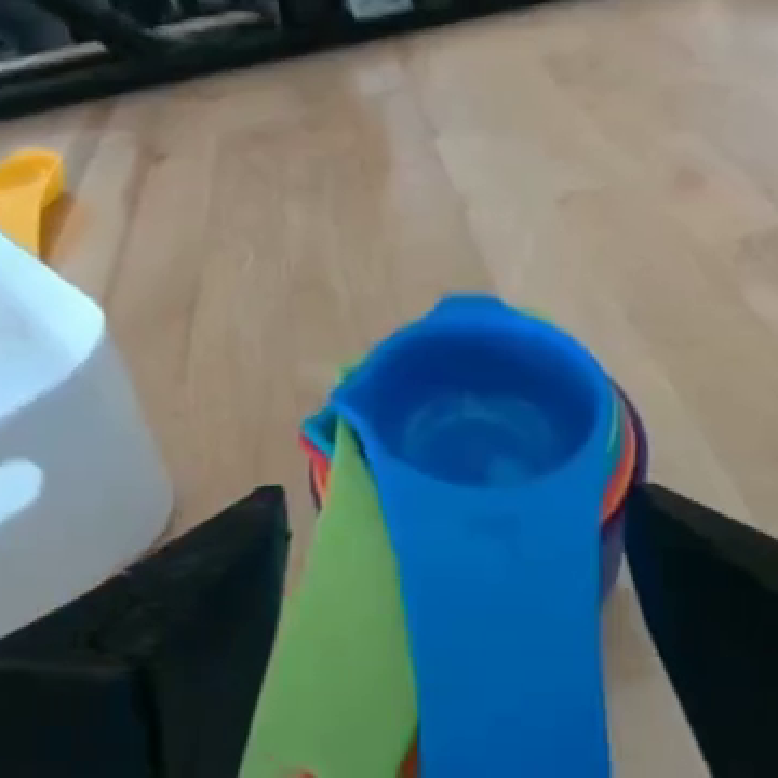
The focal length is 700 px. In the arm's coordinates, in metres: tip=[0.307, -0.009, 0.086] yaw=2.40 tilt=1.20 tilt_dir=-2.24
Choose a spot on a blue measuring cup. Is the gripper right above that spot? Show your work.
Blue measuring cup: pixel (476, 407)
Going straight down, the gripper lands at: (476, 639)
Offset right in the picture ≈ 0.005 m
Offset up in the picture ≈ 0.071 m
Picture right, in the arm's axes = (cos(yaw), sin(yaw)) = (cos(2.40), sin(2.40)) = (-0.737, 0.675)
Picture up, in the arm's axes = (-sin(yaw), cos(yaw)) = (-0.675, -0.737)
Move = offset right · picture right + offset up · picture up = 0.005 · (-0.737, 0.675) + 0.071 · (-0.675, -0.737) = (-0.052, -0.049) m
Target = tip + move = (0.307, -0.009) + (-0.052, -0.049) = (0.255, -0.058) m
Distance to move = √((-0.052)² + (-0.049)²) = 0.071 m
Lined up (within 0.02 m)? 0.071 ≥ 0.02, so no
